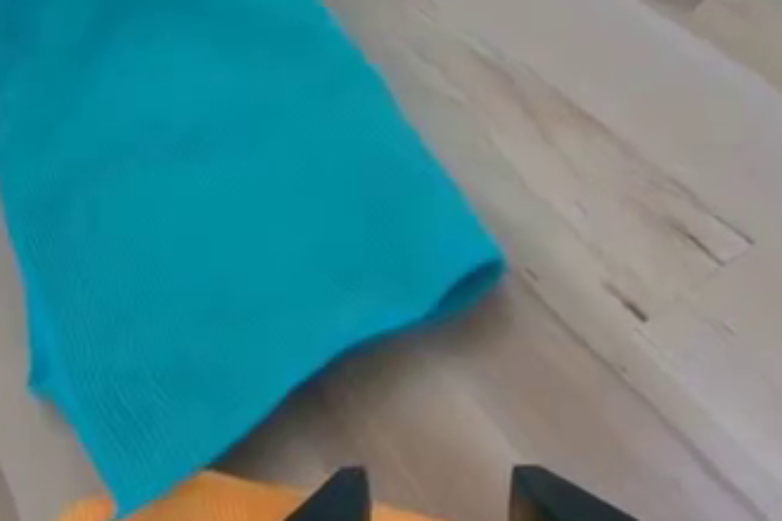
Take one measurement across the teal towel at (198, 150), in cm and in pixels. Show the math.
Real span ≈ 14.3 cm
Edges: (18, 262), (356, 52)
Span in the image = √((356 - 18)² + (262 - 52)²) = 398 px
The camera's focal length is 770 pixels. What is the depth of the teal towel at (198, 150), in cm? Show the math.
Distance = focal length · real span / span in the image = 770 · 14.3 / 398 = 27.7 cm
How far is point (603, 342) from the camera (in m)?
0.209
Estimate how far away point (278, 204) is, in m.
0.253
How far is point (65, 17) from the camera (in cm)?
33.1
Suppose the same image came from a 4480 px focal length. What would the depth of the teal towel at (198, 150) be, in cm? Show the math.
Distance = focal length · real span / span in the image = 4480 · 14.3 / 398 = 161.0 cm
